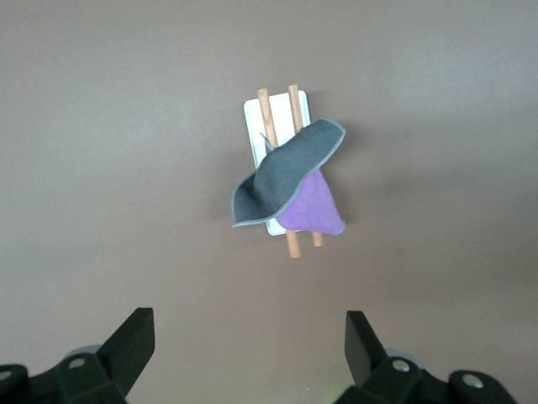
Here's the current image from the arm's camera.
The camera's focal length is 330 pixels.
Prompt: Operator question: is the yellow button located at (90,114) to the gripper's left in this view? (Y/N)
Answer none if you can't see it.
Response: none

Prompt: Find any towel and give the pixel. Answer none if you can't see it.
Response: (290,181)

